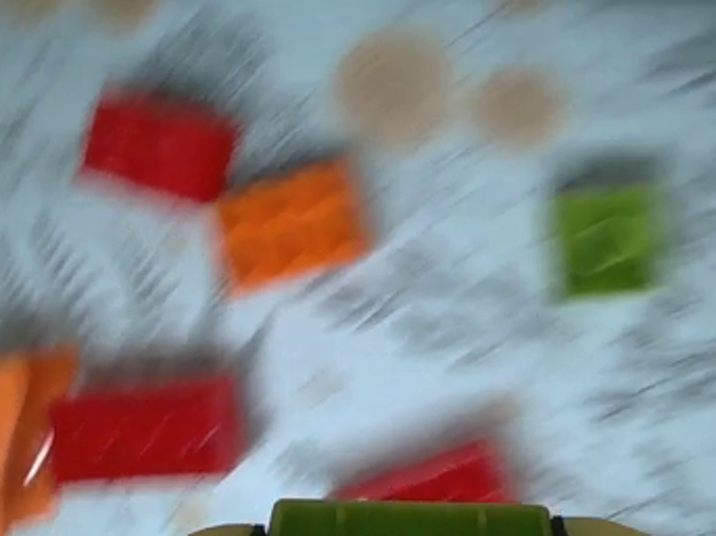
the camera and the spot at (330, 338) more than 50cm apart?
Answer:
Nope.
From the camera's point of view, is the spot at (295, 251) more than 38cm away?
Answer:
Nope.
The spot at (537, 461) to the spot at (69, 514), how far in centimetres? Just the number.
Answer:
17.5
